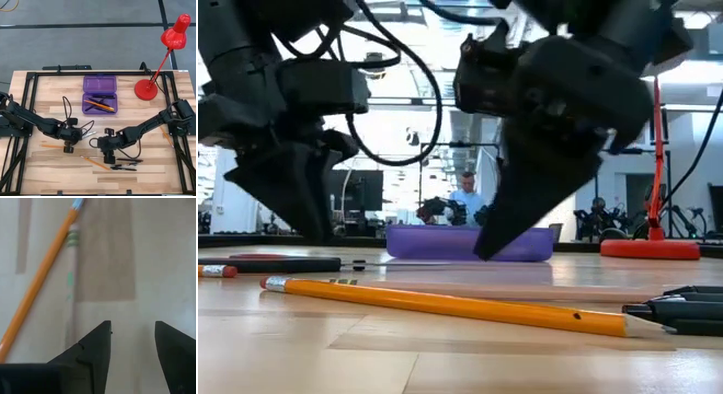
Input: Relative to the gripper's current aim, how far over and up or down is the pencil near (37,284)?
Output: Left: 7 centimetres, up: 2 centimetres.
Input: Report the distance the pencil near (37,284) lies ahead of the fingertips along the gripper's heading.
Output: 4 centimetres.
